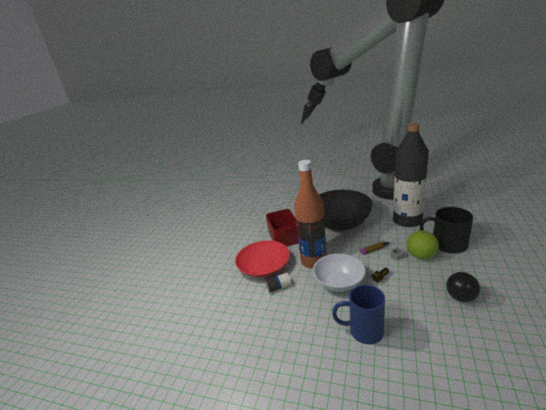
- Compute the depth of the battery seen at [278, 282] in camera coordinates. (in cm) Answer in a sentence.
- The range from the camera to the battery seen at [278, 282] is 84.3 centimetres.
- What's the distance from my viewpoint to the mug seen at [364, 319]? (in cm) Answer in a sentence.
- In camera coordinates, the mug seen at [364, 319] has a depth of 65.1 centimetres.
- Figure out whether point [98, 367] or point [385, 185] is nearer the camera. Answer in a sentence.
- Of point [98, 367] and point [385, 185], the one nearer the lens is point [98, 367].
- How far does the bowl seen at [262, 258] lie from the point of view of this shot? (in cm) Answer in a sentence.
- The bowl seen at [262, 258] has a depth from the camera of 97.9 centimetres.
